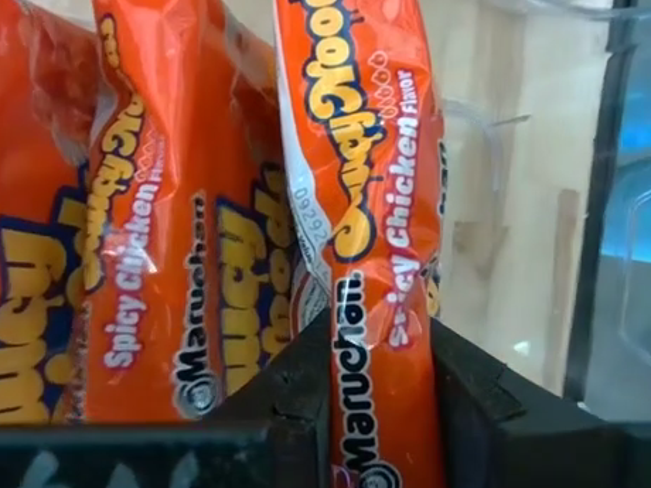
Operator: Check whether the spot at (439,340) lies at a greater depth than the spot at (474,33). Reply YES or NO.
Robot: NO
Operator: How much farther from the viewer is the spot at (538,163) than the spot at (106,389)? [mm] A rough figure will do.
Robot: How much farther the spot at (538,163) is than the spot at (106,389) from the camera: 161 mm.
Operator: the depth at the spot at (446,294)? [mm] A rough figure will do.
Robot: From the viewpoint of this photo, the spot at (446,294) is 236 mm away.
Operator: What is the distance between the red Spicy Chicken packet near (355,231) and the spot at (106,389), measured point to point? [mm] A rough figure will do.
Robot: Going straight from the red Spicy Chicken packet near (355,231) to the spot at (106,389) covers 61 mm.
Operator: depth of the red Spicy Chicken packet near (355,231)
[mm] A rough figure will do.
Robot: The distance between the lens and the red Spicy Chicken packet near (355,231) is 82 mm.
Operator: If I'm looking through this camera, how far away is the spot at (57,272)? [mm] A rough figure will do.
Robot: The depth of the spot at (57,272) is 101 mm.
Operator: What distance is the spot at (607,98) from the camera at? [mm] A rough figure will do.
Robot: Measured from the camera, the spot at (607,98) is 269 mm away.
